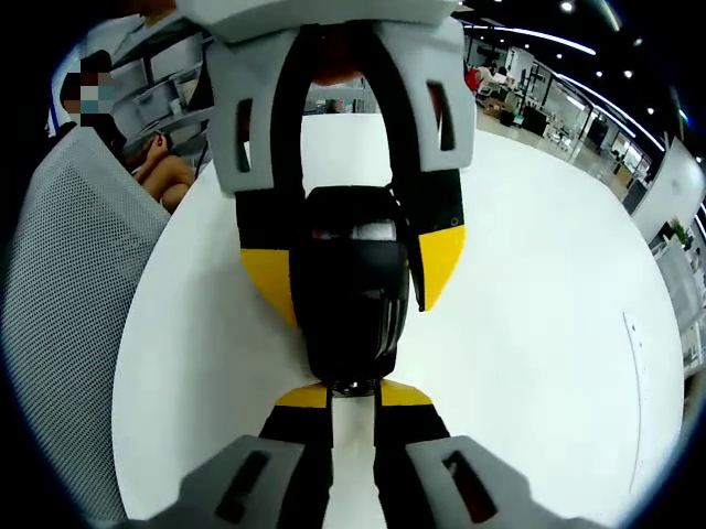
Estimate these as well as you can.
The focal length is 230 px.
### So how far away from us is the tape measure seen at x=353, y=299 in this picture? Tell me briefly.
7.7 cm or so.

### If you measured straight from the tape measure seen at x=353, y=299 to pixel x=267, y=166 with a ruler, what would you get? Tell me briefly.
~5.5 cm

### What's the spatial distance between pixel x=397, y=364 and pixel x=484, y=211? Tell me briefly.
Approximately 18.8 cm.

